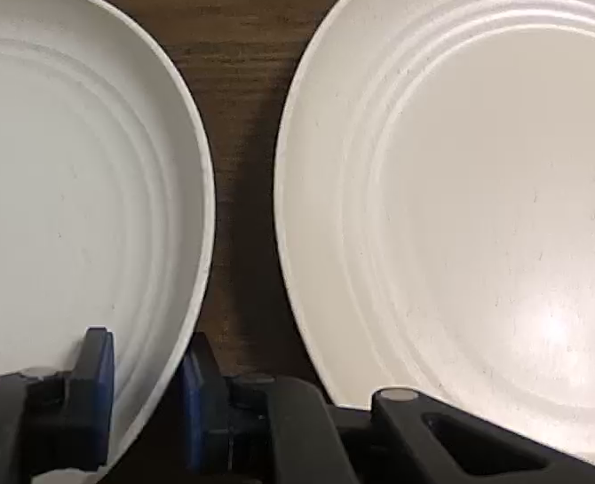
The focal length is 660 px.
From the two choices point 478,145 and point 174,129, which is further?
point 478,145

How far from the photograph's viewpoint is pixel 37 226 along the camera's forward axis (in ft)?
0.551

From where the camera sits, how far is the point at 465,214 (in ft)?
0.617

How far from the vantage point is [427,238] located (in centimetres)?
18.5

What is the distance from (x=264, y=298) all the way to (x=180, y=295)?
0.040 meters

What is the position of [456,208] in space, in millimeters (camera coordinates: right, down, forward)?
(47, -9, 188)

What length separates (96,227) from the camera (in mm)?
167

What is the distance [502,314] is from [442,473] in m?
0.115

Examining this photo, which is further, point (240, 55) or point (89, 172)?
point (240, 55)

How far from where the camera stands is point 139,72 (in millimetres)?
170

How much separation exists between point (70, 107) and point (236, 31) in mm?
68

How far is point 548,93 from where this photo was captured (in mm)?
200

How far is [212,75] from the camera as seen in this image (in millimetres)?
210

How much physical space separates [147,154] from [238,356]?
0.060 meters

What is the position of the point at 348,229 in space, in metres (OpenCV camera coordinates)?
(0.014, -0.003, 0.177)

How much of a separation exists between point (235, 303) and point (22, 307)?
0.059 metres

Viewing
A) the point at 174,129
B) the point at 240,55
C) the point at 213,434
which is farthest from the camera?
the point at 240,55

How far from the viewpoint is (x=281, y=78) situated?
21.0 centimetres

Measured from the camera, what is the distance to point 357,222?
179 millimetres

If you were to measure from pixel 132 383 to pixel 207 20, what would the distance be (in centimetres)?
13.0

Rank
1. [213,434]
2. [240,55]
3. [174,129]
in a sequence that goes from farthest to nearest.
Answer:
[240,55]
[174,129]
[213,434]

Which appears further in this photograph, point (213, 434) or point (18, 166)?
point (18, 166)

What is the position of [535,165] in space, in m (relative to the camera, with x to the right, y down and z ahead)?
(0.074, -0.022, 0.193)
